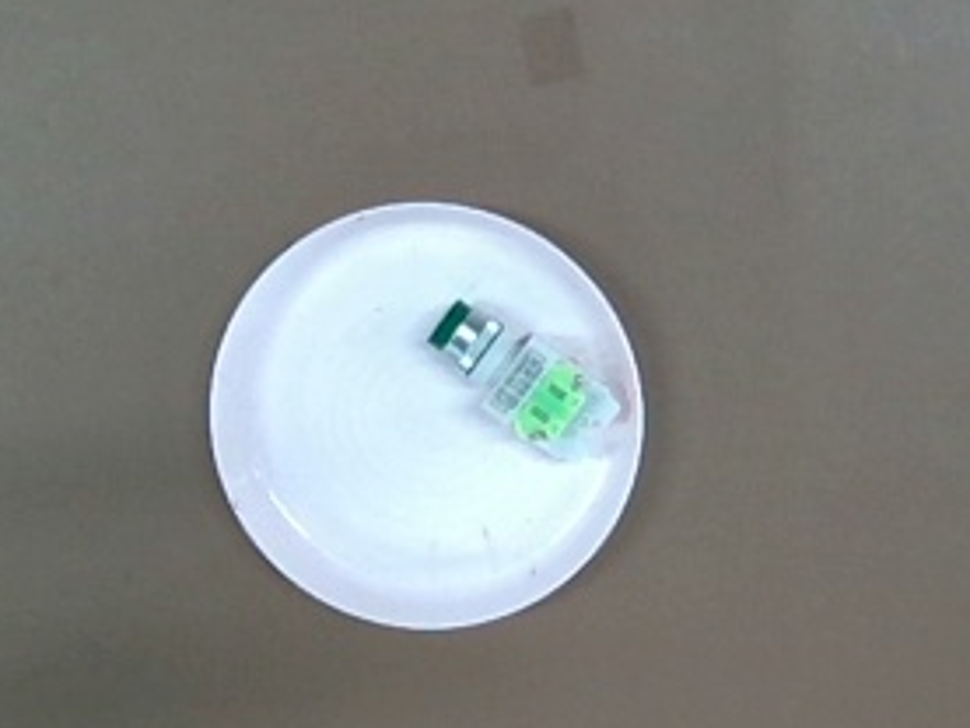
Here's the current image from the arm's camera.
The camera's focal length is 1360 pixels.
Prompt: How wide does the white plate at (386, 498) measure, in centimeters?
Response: roughly 18.5 centimeters

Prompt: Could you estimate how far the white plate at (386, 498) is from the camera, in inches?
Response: Roughly 23.3 inches from the viewpoint.

